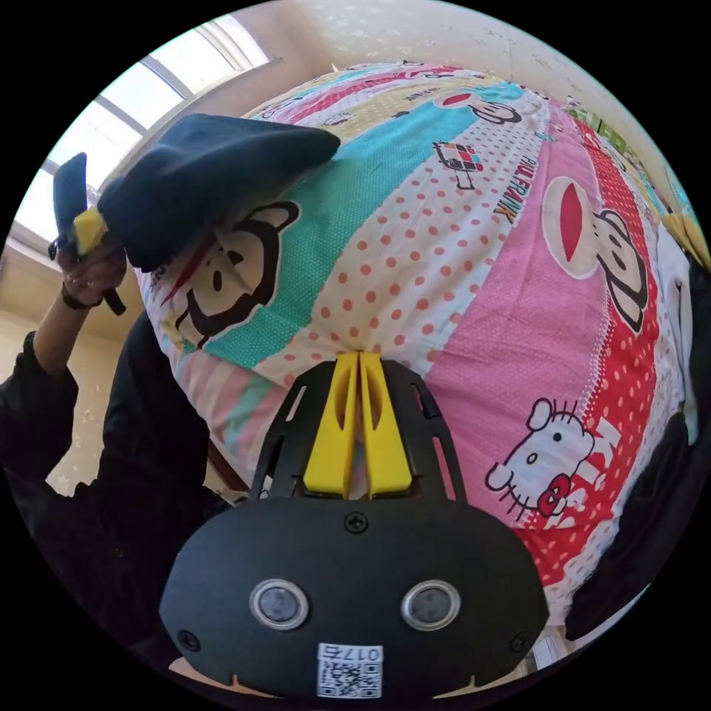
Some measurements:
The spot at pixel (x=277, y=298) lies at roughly 0.15 m from the camera.
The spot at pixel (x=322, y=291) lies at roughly 0.15 m from the camera.
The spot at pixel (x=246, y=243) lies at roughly 0.16 m from the camera.
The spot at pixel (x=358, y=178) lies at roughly 0.15 m from the camera.
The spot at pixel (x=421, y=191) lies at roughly 0.14 m from the camera.
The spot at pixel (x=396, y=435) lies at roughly 0.07 m from the camera.
